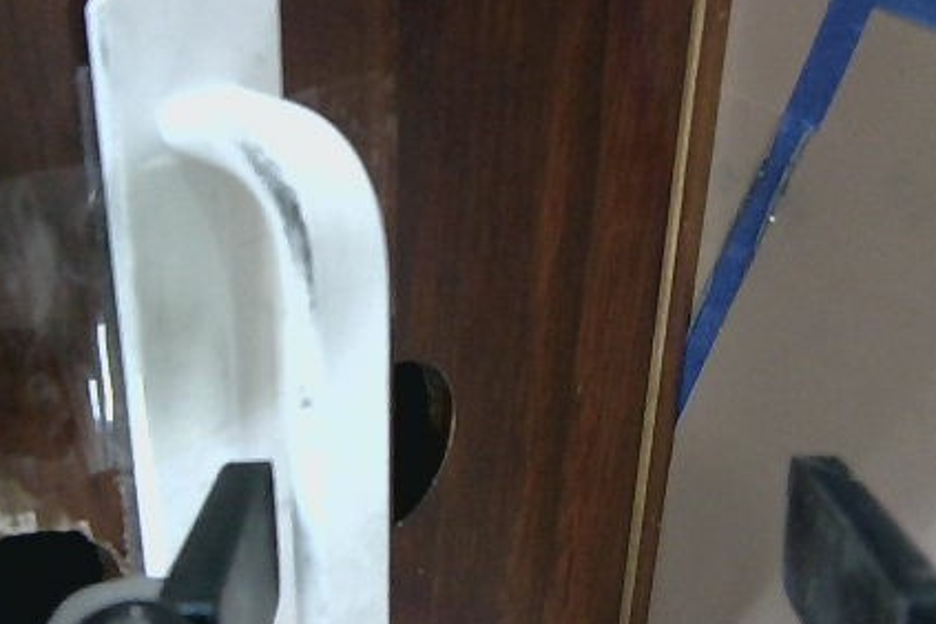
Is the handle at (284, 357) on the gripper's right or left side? left
